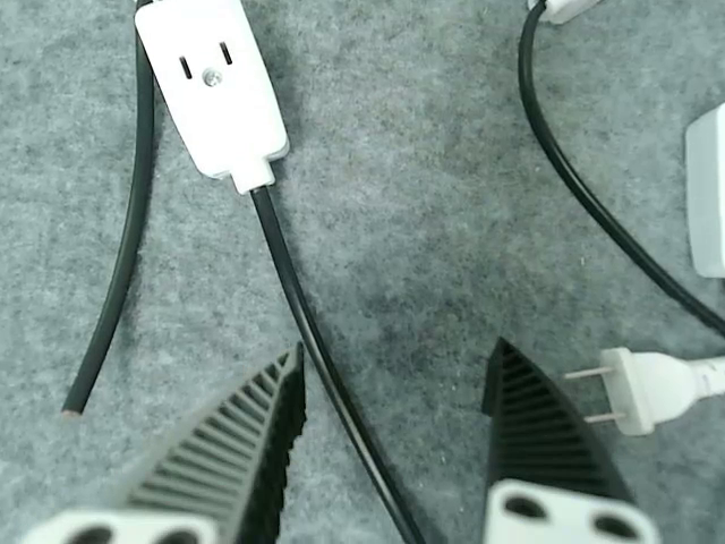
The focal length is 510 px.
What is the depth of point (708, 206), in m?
0.15
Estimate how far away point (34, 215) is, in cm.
16.3
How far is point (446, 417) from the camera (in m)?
0.15
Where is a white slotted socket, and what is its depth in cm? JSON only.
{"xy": [216, 92], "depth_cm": 14.5}
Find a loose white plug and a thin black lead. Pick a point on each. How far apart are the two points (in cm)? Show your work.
Loose white plug: pixel (646, 391), depth ≈ 14.2 cm
Thin black lead: pixel (296, 307), depth ≈ 15.3 cm
Offset across the image ≈ 10.1 cm
Depth offset = 15.3 − 14.2 = 1.1 cm
Total distance = √(offset across the image² + depth offset²) = √(10.1² + 1.1²) = 10.2 cm
